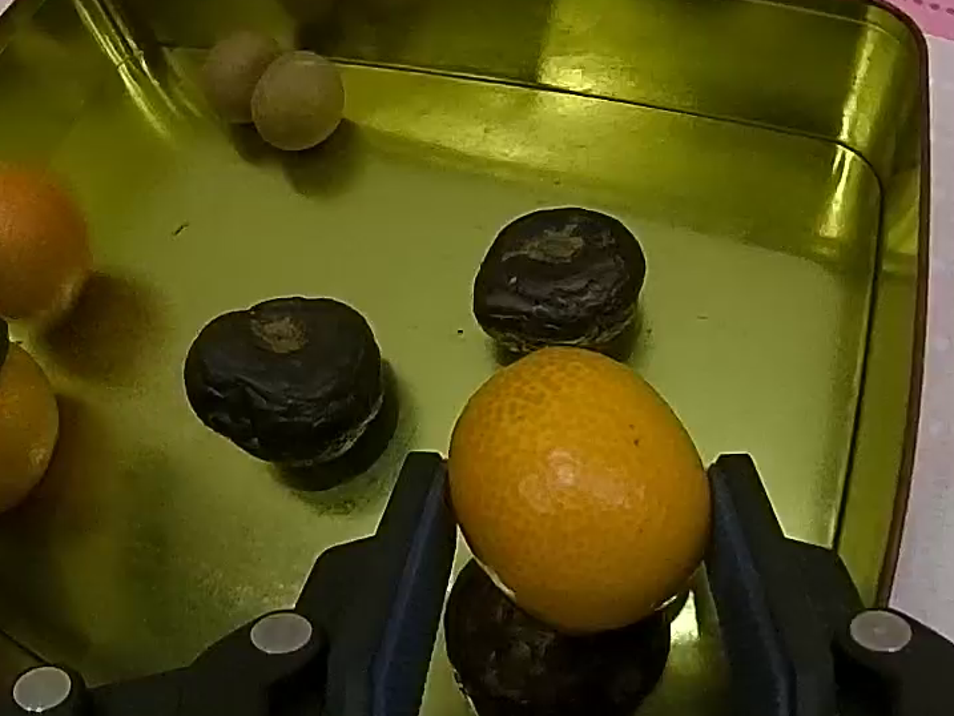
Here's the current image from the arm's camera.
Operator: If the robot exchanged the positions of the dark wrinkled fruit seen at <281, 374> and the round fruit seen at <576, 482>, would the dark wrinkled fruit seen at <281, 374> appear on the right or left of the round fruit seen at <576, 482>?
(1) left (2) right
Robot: 2
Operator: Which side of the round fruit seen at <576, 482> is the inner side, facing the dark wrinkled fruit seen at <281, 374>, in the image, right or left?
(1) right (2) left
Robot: 2
